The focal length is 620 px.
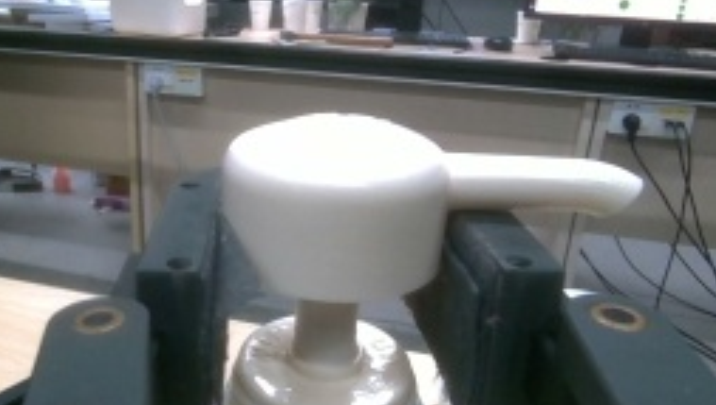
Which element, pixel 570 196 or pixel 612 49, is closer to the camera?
pixel 570 196

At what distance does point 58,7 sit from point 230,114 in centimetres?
65.6

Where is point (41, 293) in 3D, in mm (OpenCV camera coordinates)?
(-305, 88, 559)

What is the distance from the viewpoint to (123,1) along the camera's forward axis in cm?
160.4

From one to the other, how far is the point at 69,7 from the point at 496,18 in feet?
4.34

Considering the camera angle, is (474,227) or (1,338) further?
(1,338)

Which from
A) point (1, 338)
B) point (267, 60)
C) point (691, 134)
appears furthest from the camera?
point (691, 134)

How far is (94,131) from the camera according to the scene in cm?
171.6

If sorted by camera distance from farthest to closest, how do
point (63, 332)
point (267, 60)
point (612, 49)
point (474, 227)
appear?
point (612, 49) → point (267, 60) → point (474, 227) → point (63, 332)

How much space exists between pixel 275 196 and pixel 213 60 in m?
1.11

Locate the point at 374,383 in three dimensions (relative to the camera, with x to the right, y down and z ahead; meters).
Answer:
(0.002, 0.026, 0.091)

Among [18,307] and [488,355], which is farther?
[18,307]

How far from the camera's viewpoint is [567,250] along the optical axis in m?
1.68

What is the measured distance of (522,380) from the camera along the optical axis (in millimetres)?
82

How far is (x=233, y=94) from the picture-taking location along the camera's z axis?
1.62m

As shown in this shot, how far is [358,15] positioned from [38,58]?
0.99m

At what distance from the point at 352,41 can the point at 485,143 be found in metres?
0.44

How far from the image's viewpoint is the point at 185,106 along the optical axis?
165.0 cm

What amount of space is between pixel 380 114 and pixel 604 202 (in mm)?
1500

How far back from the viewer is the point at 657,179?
1559mm

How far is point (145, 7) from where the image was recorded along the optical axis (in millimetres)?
1585

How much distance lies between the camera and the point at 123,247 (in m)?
2.02

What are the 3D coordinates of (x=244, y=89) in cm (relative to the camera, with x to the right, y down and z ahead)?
(-30.4, -30.3, 161.0)
